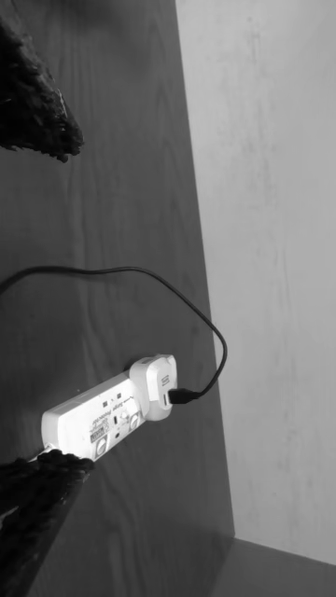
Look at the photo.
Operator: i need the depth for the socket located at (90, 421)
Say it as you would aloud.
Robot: twenty-eight centimetres
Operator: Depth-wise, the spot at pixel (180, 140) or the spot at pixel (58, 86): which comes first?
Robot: the spot at pixel (58, 86)
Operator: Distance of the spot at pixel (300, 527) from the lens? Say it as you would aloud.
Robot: fifty-eight centimetres
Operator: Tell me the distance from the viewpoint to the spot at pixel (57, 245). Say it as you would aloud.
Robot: thirty centimetres
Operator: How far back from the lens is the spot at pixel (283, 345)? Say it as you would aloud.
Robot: fifty-seven centimetres
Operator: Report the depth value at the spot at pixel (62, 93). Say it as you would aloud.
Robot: thirty-two centimetres
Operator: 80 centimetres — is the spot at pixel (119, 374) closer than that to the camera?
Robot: yes
